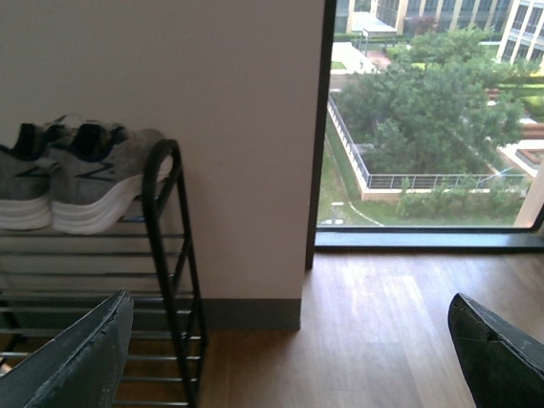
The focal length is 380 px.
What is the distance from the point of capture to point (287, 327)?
902 mm

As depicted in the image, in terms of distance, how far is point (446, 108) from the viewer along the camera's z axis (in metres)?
1.01

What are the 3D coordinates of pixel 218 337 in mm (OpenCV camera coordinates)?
(-130, 325, 908)

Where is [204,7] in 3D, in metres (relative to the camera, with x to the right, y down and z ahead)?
(-0.092, -0.267, 0.519)

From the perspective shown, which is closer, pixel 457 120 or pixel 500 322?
pixel 500 322

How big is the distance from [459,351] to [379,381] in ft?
2.73

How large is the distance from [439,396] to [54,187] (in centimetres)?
82.4

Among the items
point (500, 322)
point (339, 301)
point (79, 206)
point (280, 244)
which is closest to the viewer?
point (500, 322)

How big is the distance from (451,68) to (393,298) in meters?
0.61

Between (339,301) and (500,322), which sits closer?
(500,322)

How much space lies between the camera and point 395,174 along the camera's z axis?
1.11 m

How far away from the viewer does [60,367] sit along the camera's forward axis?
67 millimetres

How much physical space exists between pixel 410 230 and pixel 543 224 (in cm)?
41.7

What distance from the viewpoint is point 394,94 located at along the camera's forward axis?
976 millimetres

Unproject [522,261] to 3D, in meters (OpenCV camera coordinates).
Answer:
(0.766, 0.176, 1.173)

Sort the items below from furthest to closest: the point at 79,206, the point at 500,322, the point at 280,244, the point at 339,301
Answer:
the point at 339,301 > the point at 280,244 > the point at 79,206 > the point at 500,322

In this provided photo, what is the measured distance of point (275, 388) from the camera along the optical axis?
0.81 metres

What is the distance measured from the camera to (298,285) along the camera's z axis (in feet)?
2.63

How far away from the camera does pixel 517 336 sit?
8.1 centimetres

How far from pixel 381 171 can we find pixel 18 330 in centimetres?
97.7

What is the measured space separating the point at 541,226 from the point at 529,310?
0.36 meters

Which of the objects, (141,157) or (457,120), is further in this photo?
(457,120)

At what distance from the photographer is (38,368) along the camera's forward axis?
67 mm
